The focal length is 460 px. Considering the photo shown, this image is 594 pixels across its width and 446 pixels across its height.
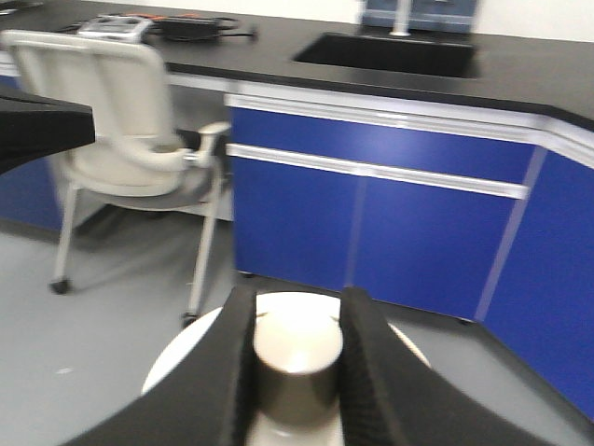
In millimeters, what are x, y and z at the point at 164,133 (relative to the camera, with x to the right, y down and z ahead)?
(-332, -224, 1163)

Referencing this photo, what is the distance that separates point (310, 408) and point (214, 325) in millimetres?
26

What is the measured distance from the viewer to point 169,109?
3.699 ft

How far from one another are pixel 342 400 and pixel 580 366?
1267 millimetres

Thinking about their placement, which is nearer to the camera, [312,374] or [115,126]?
[312,374]

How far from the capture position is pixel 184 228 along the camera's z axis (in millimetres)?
1892

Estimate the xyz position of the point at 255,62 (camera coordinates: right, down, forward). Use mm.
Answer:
(-110, -435, 1243)

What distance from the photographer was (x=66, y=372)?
51.20 inches

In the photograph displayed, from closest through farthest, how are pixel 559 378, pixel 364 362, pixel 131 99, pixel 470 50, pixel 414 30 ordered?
pixel 364 362 < pixel 131 99 < pixel 559 378 < pixel 470 50 < pixel 414 30

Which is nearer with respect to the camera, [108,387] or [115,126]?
[115,126]

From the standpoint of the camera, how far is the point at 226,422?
6.8cm

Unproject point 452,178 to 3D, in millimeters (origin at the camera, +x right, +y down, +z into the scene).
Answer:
(392, -112, 1168)

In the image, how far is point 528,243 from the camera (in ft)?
3.825

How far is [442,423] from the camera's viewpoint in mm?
67

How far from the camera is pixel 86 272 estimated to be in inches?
65.21

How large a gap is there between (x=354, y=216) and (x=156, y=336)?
0.697m

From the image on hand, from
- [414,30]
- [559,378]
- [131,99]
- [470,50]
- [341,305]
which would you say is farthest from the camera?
[414,30]

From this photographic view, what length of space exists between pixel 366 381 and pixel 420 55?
1523mm

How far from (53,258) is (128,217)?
0.334 m

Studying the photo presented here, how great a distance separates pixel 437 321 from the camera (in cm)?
150.4

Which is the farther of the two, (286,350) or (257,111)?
(257,111)

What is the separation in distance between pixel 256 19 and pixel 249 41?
36.2cm

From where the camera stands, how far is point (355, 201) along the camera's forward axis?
128.9 centimetres
